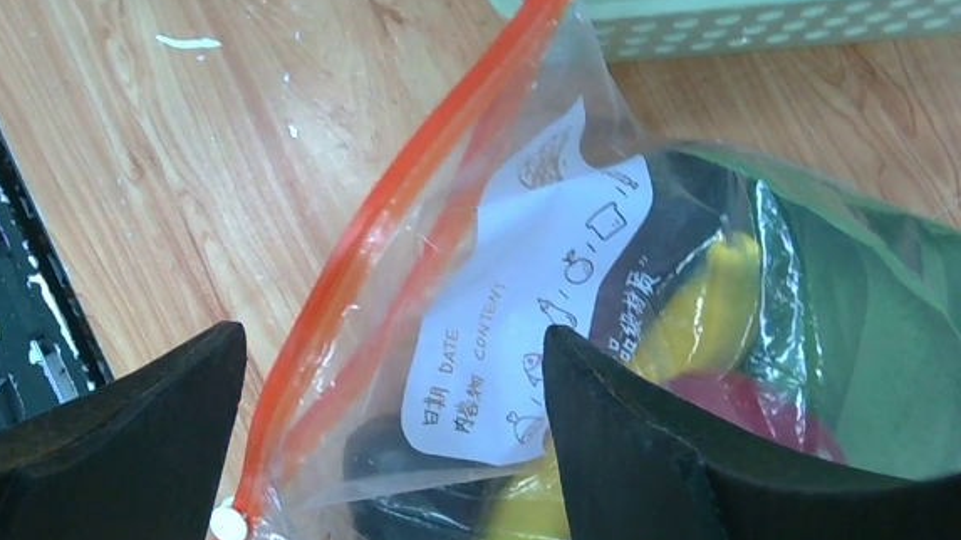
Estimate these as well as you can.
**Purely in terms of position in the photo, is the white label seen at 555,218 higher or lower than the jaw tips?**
Higher

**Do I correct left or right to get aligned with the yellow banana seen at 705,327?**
Right

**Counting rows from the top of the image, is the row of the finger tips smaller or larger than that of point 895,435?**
Smaller

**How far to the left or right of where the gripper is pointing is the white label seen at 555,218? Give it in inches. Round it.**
Right by 2 inches

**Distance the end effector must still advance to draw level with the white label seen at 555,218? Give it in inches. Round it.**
2 inches

